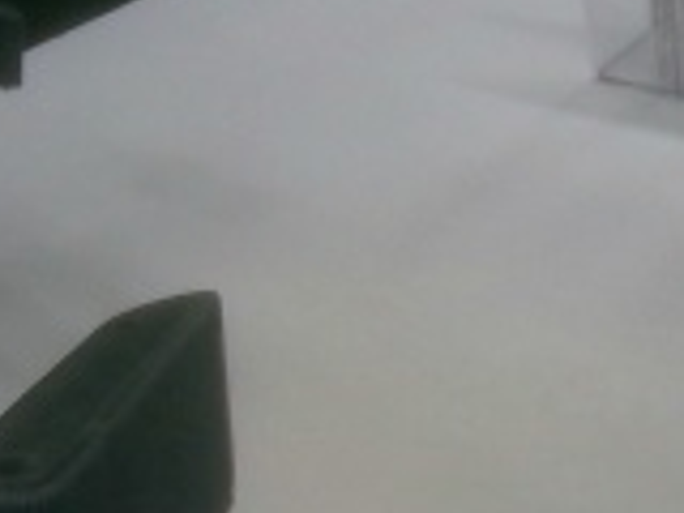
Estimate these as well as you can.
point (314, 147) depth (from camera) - 38.8 cm.
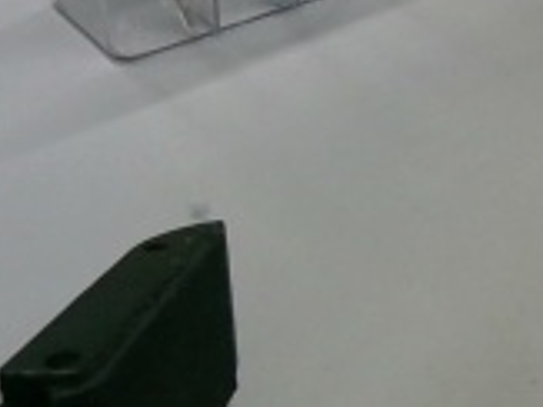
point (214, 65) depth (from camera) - 29.6 cm.
